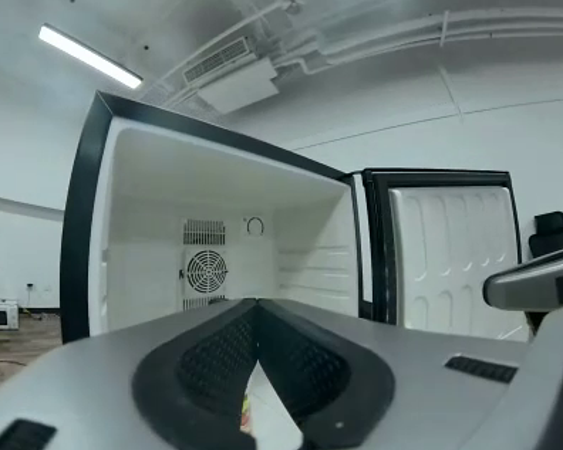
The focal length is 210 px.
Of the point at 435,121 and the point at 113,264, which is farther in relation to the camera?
the point at 435,121

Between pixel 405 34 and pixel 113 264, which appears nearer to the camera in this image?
pixel 113 264

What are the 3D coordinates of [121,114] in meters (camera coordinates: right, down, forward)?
(-0.138, -0.093, 0.140)

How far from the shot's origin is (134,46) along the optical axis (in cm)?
174.2

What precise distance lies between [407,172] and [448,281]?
0.740ft

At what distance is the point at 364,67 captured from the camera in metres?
2.048

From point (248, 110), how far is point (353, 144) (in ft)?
5.384

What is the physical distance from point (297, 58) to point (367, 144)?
3.763 ft

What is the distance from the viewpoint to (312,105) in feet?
7.777

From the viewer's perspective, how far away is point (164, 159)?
201 millimetres

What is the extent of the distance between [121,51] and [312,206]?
10.675 feet

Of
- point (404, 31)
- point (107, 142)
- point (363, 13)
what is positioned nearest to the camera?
point (107, 142)

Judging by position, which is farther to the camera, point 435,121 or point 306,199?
point 435,121

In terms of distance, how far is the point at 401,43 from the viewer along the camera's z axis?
4.764 ft

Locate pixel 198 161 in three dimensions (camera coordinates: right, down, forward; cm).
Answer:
(-9.2, -7.0, 21.9)

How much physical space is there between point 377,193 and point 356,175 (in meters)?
0.055

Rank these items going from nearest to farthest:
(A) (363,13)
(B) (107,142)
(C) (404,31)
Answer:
(B) (107,142) < (C) (404,31) < (A) (363,13)

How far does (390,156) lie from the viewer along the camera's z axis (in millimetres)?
1975

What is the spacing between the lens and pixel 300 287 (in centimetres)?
46.3

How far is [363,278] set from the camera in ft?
1.236

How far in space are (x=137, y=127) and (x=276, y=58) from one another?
2.408 metres

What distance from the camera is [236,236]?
457 mm

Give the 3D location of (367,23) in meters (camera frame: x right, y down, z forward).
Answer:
(0.973, -2.086, 1.609)
